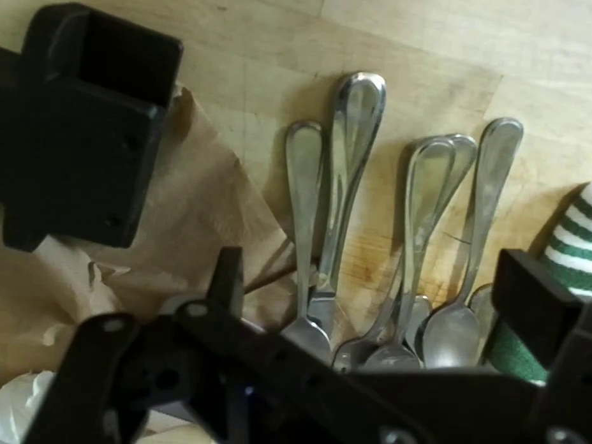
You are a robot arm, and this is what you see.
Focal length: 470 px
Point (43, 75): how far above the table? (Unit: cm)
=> It's 4.7 cm up.
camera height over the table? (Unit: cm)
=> It's 21.3 cm up.
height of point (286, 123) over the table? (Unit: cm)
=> Its height is 0.0 cm.
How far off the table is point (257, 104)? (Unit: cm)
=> It's 0.0 cm up.
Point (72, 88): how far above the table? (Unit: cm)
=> Its height is 4.6 cm.
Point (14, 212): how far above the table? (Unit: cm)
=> It's 4.7 cm up.
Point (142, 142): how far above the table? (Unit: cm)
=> It's 4.6 cm up.
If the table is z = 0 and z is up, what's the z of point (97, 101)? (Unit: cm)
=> Its height is 4.7 cm.
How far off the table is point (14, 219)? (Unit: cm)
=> It's 4.6 cm up.
